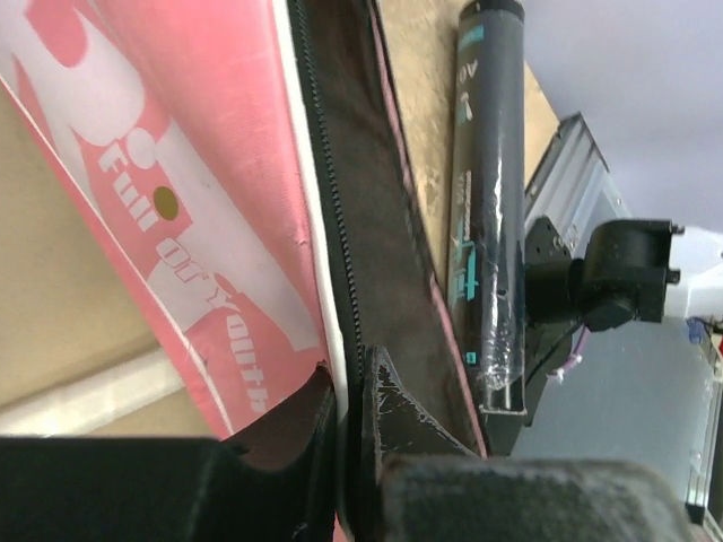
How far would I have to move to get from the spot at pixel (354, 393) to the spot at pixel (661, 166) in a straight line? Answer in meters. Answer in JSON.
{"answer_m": 0.680}
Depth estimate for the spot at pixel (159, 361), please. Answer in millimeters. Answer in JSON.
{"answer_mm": 262}
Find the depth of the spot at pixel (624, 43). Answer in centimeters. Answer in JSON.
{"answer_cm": 55.1}
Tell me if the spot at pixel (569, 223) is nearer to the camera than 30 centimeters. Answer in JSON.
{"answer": false}
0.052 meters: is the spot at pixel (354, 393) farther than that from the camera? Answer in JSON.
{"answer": true}
